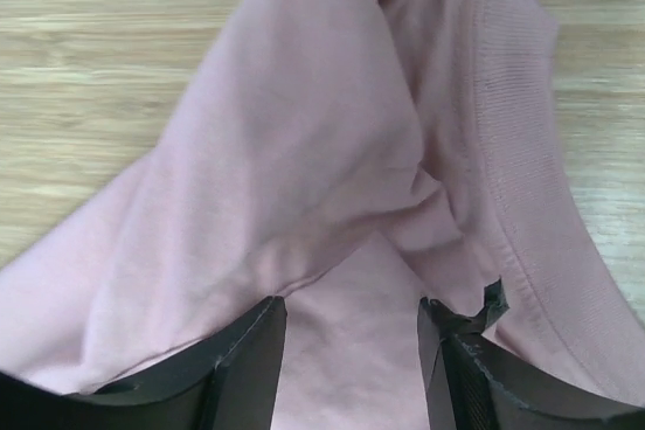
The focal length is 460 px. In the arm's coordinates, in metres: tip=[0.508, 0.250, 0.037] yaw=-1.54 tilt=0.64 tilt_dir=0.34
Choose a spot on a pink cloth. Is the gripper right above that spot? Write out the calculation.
Pink cloth: at (354, 161)
Spot straight below the gripper: (352, 302)
Offset right in the picture: about 0.000 m
Offset up in the picture: about 0.046 m
Picture right, in the arm's axes = (cos(yaw), sin(yaw)) = (cos(-1.54), sin(-1.54)) = (0.031, -1.000)
Picture up, in the arm's axes = (-sin(yaw), cos(yaw)) = (1.000, 0.031)
Move = offset right * picture right + offset up * picture up = 0.000 * (0.031, -1.000) + 0.046 * (1.000, 0.031) = (0.046, 0.001) m
Goal = tip + move = (0.508, 0.250) + (0.046, 0.001) = (0.554, 0.251) m
Length of the move = sqrt(0.046^2 + 0.001^2) = 0.046 m
Lined up (within 0.02 m)? 0.046 >= 0.02, so no
